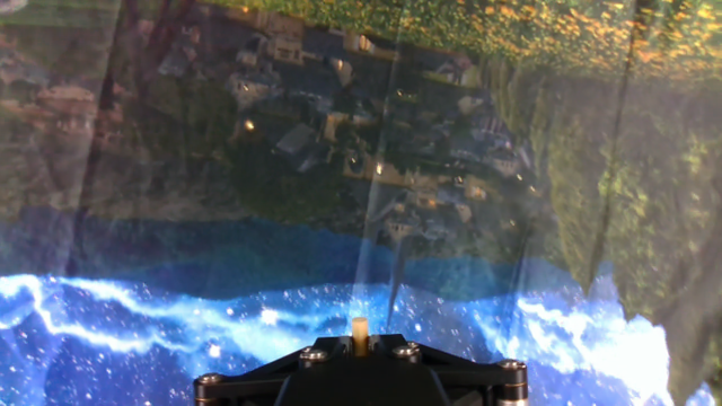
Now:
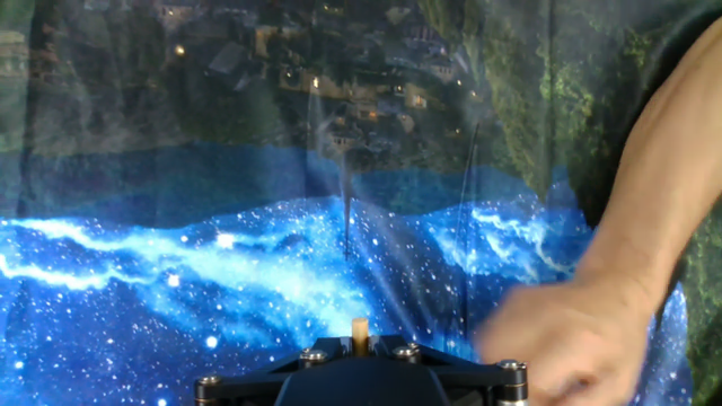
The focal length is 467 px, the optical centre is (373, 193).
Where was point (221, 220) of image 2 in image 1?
[268, 296]
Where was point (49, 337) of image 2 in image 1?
[88, 395]
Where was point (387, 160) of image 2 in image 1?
[441, 248]
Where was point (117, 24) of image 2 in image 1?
[190, 92]
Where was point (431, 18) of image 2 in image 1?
[502, 110]
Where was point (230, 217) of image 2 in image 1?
[277, 294]
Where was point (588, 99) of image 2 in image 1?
[642, 200]
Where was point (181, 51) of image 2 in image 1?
[250, 126]
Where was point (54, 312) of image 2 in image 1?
[94, 371]
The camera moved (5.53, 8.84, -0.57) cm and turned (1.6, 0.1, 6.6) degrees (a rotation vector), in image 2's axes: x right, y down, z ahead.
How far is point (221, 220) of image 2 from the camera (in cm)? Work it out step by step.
In image 1: (268, 296)
Lens distortion: small
Corrected for the turn = (268, 296) rotated by (-1.6, -0.1, -6.6) degrees = (280, 321)
Disparity in y = 321 − 220 = 101 px
Pixels from centre = 321 − 193 = 128 px
Depth = (focal length × move down − pixels from centre × move ahead) ÷ disparity = (467 × 8.84 − 128 × (-0.57)) ÷ 101 = (4128.28 − (-72.96)) ÷ 101 = 4201.24 ÷ 101 = 41.6 cm
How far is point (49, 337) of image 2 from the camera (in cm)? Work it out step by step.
In image 1: (88, 395)
Lens distortion: too large to triangulate
Depth by eye ≈ 38.5 cm
